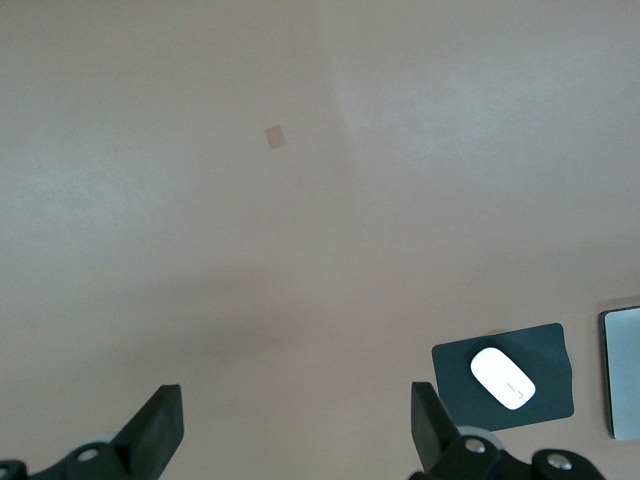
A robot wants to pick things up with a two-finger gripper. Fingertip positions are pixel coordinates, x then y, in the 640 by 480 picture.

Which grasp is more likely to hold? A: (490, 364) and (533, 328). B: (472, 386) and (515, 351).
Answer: B

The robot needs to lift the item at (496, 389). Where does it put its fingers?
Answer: [[480, 390], [517, 357]]

